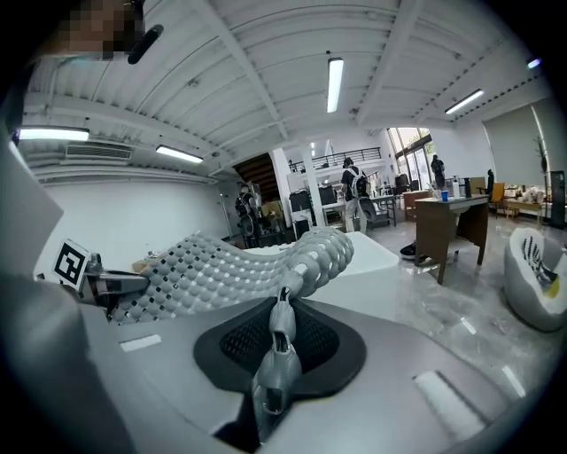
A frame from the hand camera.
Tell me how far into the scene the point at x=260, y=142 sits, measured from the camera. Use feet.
About 10.4 ft.
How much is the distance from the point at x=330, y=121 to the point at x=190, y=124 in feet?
About 10.2 ft, straight-line.
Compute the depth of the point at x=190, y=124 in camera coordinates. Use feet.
It's 5.7 ft away.
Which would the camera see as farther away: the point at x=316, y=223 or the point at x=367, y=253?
I'd go with the point at x=316, y=223.
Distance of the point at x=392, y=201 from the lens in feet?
The camera is 8.4 ft from the point at x=392, y=201.
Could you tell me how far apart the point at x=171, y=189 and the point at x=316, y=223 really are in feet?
It comes to 13.5 ft.
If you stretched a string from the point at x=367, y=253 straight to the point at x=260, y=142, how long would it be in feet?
About 12.0 ft, straight-line.
